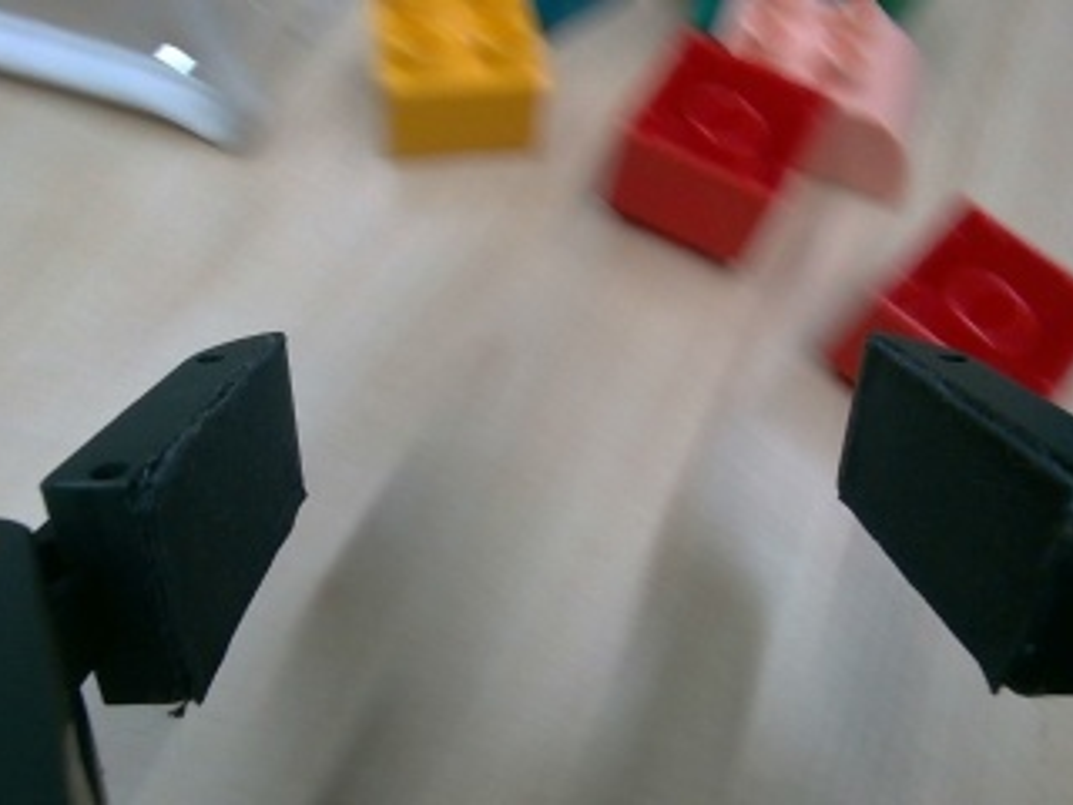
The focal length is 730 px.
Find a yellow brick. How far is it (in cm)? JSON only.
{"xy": [464, 78], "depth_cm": 13.6}
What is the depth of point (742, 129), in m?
0.133
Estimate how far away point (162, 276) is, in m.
0.129
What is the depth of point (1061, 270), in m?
0.126
